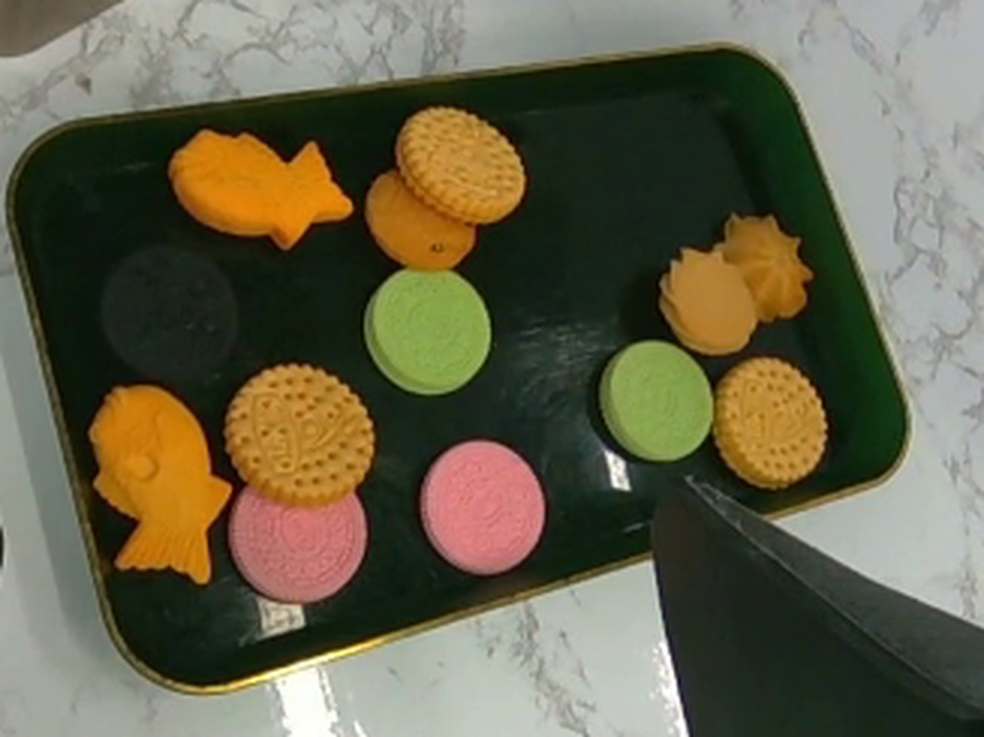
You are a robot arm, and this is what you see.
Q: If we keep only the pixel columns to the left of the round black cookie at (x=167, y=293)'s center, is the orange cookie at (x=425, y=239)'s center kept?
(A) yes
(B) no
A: B
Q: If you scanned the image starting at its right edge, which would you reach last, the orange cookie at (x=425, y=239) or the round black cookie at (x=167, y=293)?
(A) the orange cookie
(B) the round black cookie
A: B
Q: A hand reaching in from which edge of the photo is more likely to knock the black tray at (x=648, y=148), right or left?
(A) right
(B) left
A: A
